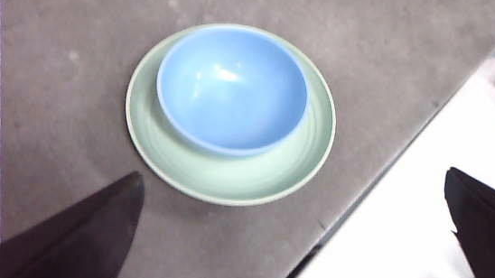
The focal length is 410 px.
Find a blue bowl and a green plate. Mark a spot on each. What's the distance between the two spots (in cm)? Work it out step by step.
Blue bowl: pixel (231, 87), depth ≈ 43.2 cm
Green plate: pixel (259, 179), depth ≈ 38.0 cm
Gap across the image ≈ 9.2 cm
Depth gap = 43.2 − 38.0 = 5.2 cm
Straight-line distance = √(gap across the image² + depth gap²) = √(9.2² + 5.2²) = 10.6 cm
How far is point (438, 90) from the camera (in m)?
0.520
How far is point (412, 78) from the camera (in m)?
0.519
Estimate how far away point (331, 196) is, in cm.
40.0
